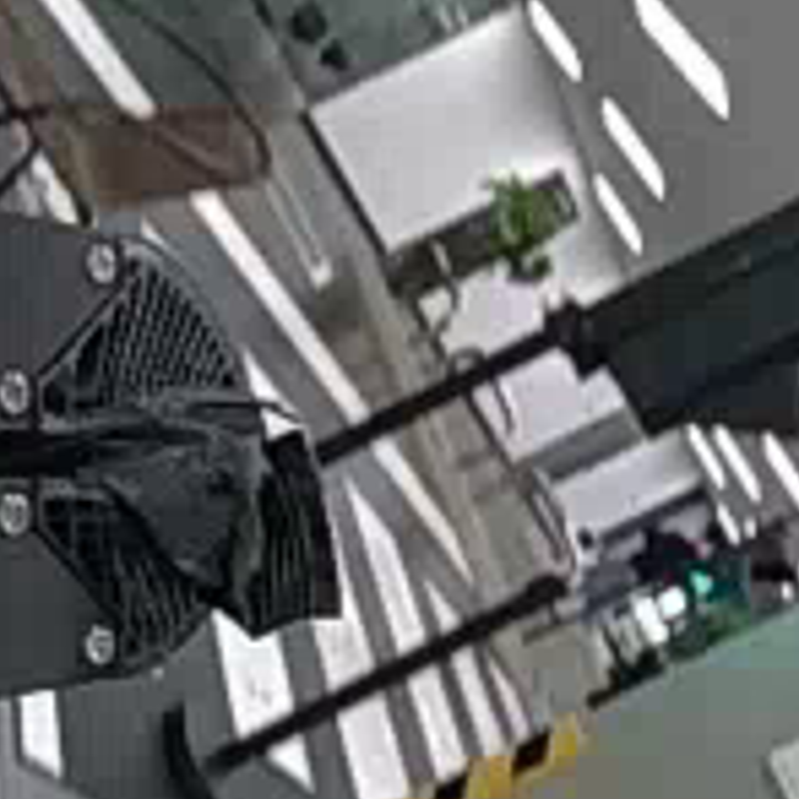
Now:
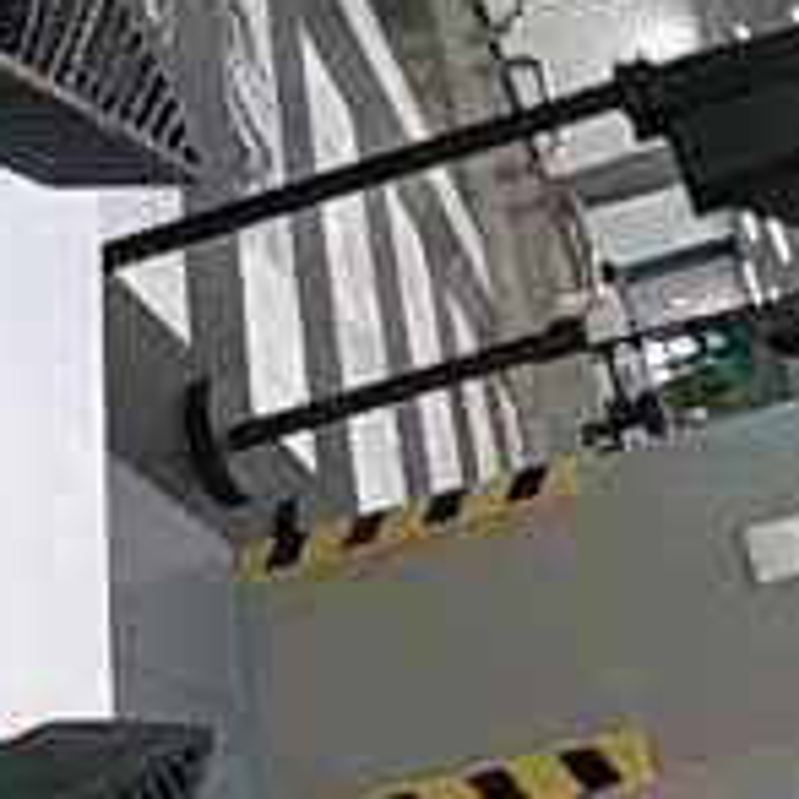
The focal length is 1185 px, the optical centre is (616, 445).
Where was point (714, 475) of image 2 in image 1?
[722, 704]
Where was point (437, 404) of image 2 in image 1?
[429, 688]
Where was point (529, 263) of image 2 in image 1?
[505, 543]
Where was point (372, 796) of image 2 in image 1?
out of view
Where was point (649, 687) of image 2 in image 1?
out of view
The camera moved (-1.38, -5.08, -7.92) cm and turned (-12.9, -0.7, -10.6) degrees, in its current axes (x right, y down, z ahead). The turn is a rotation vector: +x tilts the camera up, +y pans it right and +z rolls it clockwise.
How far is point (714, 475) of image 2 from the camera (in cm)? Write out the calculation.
Same point in image 1: (722, 704)
Lens distortion: small
With the camera's turn undone = (722, 704) rotated by (12.9, 0.7, 10.6) degrees = (710, 451)
Parallax in y = 451 - 475 = -24 px
Pixels from centre = 451 - 445 = 6 px
Depth = (focal length · move down - pixels from centre · move ahead) / parallax = (1185 · (-5.08) - 6 · (-7.92)) / (-24) = (-6019.8 - (-47.52)) / (-24) = -5972.28 / (-24) = 248.8 cm
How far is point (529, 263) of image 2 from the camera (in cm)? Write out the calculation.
Same point in image 1: (505, 543)
Lens distortion: small
With the camera's turn undone = (505, 543) rotated by (12.9, 0.7, 10.6) degrees = (527, 255)
Parallax in y = 255 - 263 = -8 px, too small to triangulate
Depth ≈ 846.1 cm
